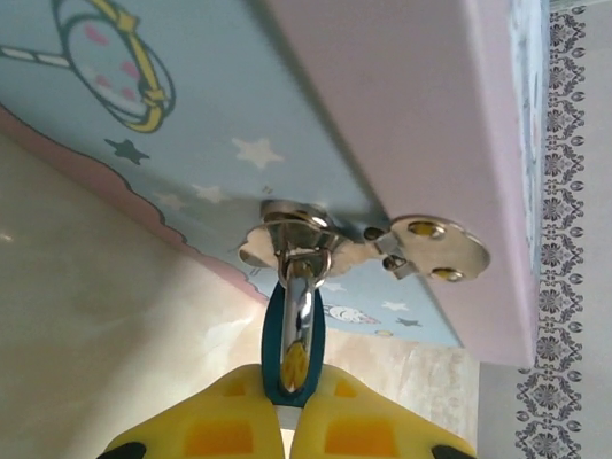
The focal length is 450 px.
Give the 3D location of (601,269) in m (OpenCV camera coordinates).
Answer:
(0.360, 0.049, 0.564)

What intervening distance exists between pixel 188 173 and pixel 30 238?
0.03 m

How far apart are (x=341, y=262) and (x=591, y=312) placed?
23.59 inches

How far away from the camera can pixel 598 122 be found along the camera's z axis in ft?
1.92

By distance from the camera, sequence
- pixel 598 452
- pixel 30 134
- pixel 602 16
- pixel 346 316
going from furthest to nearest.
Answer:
pixel 602 16 → pixel 598 452 → pixel 346 316 → pixel 30 134

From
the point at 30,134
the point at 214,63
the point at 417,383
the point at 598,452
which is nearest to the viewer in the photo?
the point at 214,63

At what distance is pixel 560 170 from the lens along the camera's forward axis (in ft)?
1.97

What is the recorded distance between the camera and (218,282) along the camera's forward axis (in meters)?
0.12

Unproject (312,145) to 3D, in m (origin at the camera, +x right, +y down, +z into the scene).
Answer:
(0.001, -0.010, 0.053)

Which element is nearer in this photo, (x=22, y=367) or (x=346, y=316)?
(x=22, y=367)

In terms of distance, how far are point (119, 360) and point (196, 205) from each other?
0.135ft

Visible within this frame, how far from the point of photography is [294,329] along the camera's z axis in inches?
2.86

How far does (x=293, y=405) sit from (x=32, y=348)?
0.05 metres

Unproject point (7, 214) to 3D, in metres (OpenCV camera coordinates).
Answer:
(-0.050, -0.003, 0.073)

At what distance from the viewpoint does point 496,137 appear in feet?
0.15

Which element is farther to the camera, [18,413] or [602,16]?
[602,16]

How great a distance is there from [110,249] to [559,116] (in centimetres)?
65.7

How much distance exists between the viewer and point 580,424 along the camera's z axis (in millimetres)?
552

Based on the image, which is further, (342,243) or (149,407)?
(149,407)

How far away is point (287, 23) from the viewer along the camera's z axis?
0.04 meters

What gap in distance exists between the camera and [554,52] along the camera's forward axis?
62.2 centimetres

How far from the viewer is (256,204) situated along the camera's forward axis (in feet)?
0.23

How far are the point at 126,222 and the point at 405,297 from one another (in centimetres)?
6.2
